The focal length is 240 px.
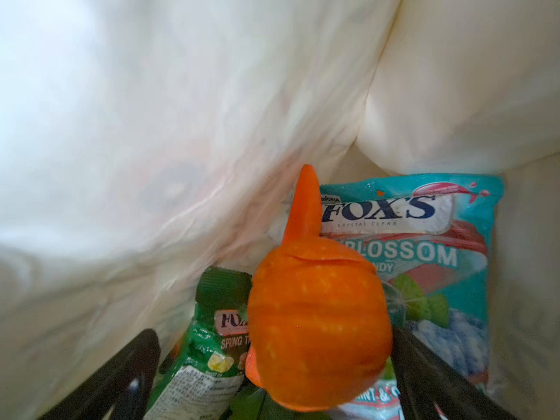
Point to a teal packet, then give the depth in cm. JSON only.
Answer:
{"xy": [436, 254], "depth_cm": 13.8}

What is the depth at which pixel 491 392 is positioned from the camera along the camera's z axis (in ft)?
0.396

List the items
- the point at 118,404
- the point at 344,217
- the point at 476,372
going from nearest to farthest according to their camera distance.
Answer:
the point at 118,404 → the point at 476,372 → the point at 344,217

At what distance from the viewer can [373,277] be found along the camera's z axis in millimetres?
99

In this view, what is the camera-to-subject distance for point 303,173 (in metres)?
0.146

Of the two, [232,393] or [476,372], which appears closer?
[476,372]

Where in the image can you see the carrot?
(305, 210)

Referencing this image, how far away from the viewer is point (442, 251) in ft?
0.453

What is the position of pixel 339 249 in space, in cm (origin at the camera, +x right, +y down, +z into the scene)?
(2.4, 1.5, 9.9)

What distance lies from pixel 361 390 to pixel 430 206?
0.359ft

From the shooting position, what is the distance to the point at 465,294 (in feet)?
0.418

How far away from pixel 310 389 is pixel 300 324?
0.019 m

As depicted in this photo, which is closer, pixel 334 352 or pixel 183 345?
pixel 334 352

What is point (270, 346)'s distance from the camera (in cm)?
8.6

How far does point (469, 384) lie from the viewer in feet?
0.222

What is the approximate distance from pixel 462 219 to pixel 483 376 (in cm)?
7.4

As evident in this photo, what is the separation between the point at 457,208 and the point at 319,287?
0.111 metres

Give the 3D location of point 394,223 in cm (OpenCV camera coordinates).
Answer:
(7.2, 0.8, 15.2)

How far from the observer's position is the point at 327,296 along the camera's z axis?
87 millimetres

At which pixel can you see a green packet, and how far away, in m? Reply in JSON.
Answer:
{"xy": [214, 327], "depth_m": 0.137}
